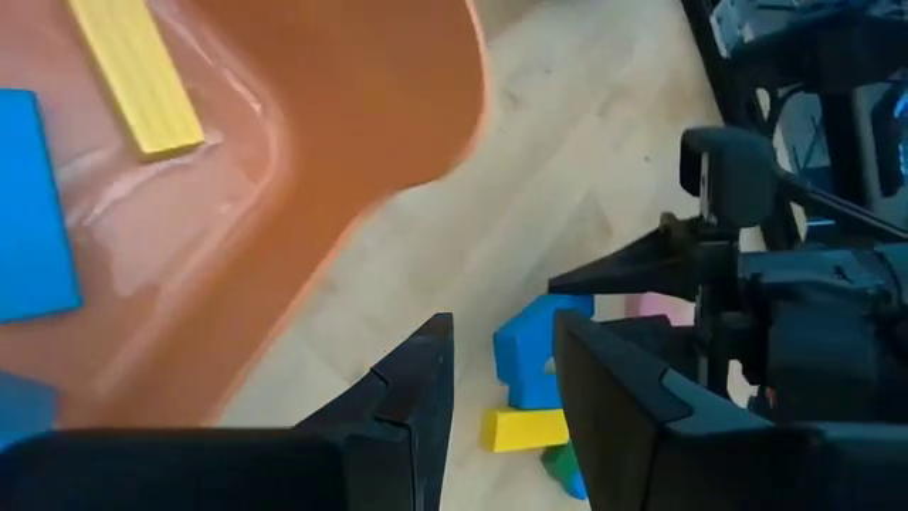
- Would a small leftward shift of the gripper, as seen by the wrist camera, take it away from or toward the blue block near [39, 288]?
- toward
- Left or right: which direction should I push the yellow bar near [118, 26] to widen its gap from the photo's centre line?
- left
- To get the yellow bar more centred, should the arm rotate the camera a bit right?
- no
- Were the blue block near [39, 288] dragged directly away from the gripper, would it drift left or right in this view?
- left
